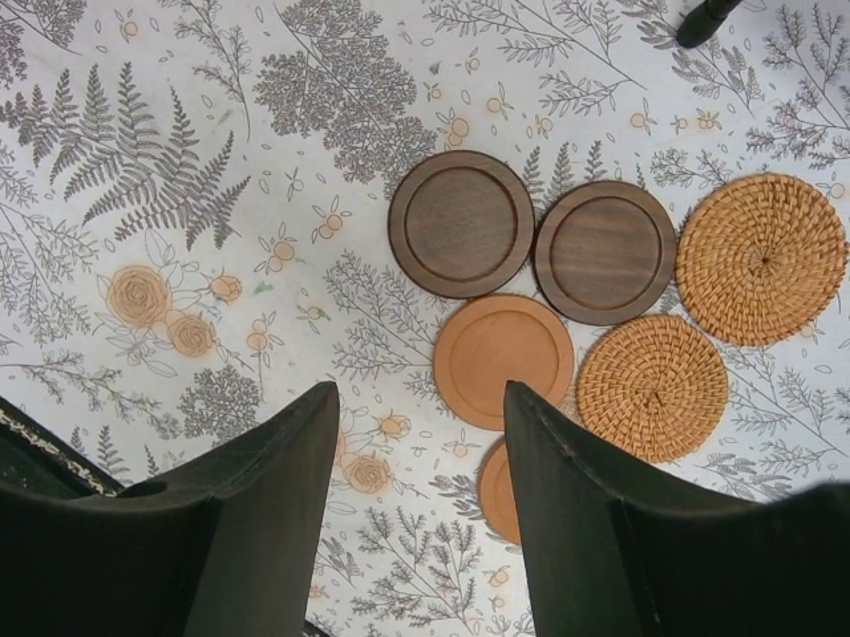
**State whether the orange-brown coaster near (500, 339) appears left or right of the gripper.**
That's right.

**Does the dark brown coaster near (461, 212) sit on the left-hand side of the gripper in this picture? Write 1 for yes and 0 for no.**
0

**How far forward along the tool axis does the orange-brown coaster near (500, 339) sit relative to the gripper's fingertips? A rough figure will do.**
Still 12 cm.

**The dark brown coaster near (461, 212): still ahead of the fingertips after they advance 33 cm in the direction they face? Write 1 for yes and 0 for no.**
0

